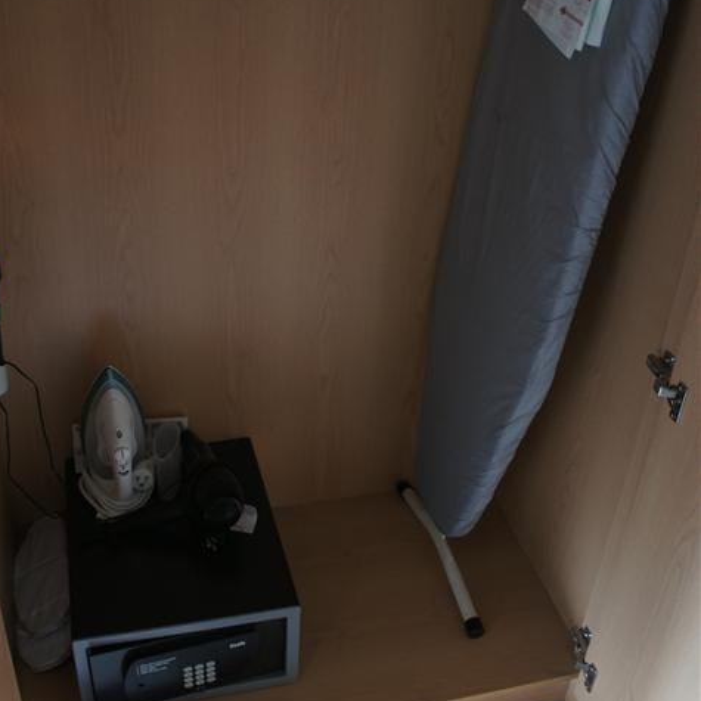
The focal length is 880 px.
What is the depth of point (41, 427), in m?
1.483
